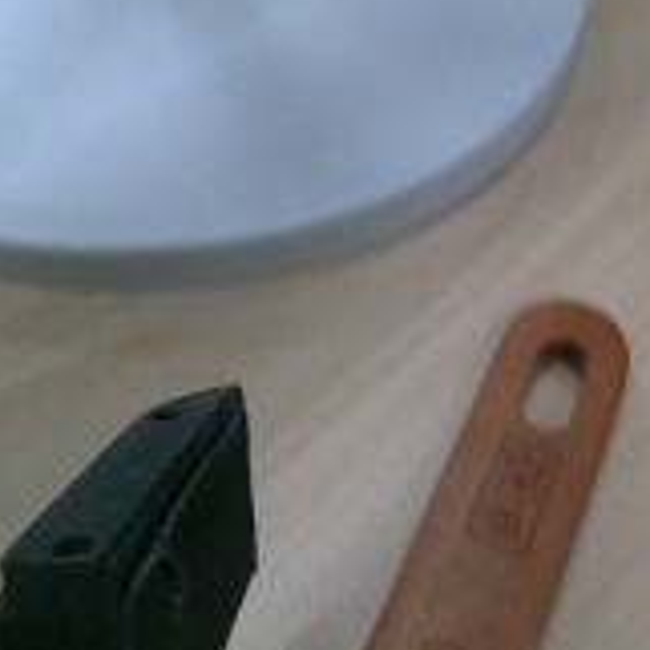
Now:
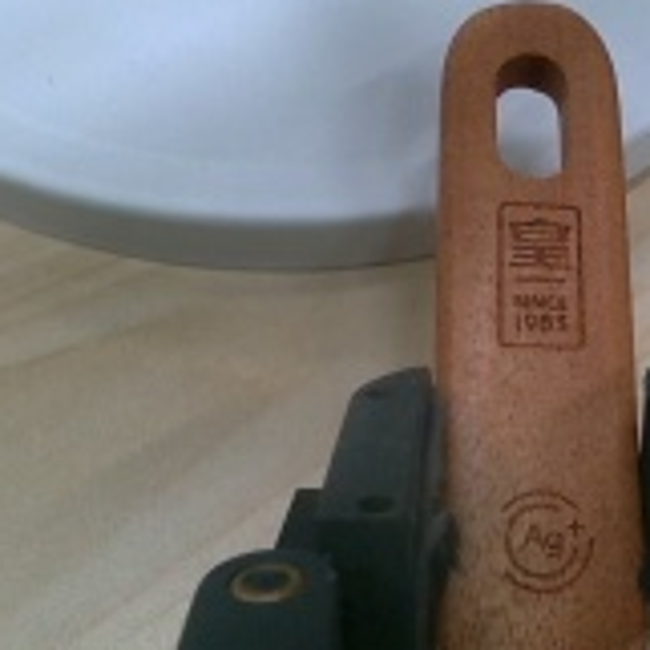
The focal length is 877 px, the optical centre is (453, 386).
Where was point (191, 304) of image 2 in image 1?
[157, 320]
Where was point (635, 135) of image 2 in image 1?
[491, 138]
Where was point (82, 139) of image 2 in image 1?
[47, 201]
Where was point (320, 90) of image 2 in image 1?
[234, 138]
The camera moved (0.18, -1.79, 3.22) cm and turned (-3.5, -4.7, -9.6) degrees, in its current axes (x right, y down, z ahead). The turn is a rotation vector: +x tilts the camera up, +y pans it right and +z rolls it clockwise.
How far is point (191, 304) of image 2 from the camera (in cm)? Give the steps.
Match in image 1: (157, 320)
Lens distortion: small
Without the rotation = (157, 320) rotated by (3.5, 4.7, 9.6) degrees = (252, 226)
Disparity in y = 226 - 304 = -78 px
Pixels from centre = 226 - 386 = -160 px
Depth = (focal length * move down - pixels from centre * move ahead) / disparity = (877 * (-1.79) - (-160) * 3.22) / (-78) = (-1569.83 - (-515.2)) / (-78) = -1054.63 / (-78) = 13.5 cm
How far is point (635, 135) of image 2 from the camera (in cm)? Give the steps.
Match in image 1: (491, 138)
Lens distortion: small
Without the rotation = (491, 138) rotated by (3.5, 4.7, 9.6) degrees = (611, 93)
Disparity in y = 93 - 135 = -42 px
Pixels from centre = 93 - 386 = -293 px
Depth = (focal length * move down - pixels from centre * move ahead) / disparity = (877 * (-1.79) - (-293) * 3.22) / (-42) = (-1569.83 - (-943.46)) / (-42) = -626.37 / (-42) = 14.9 cm
